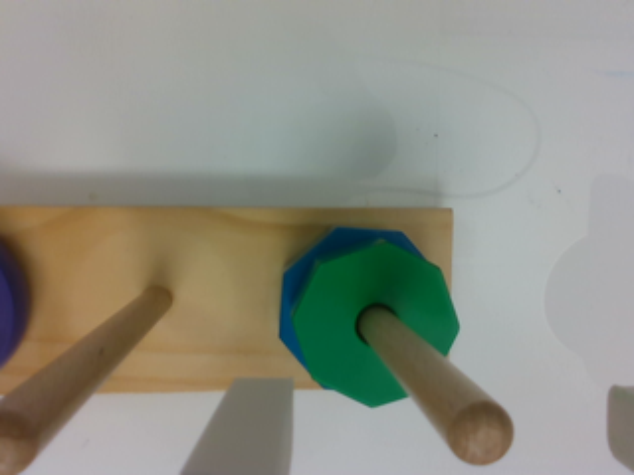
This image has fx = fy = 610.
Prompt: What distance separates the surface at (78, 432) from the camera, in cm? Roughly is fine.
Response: Roughly 30cm.

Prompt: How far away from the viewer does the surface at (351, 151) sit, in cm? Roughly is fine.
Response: Roughly 30cm.

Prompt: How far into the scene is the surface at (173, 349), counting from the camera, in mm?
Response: Roughly 281mm.

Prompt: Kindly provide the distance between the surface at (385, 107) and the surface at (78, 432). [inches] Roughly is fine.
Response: Roughly 9in.

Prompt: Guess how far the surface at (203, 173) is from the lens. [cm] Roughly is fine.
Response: Roughly 29cm.

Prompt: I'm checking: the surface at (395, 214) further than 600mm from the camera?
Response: Nope.

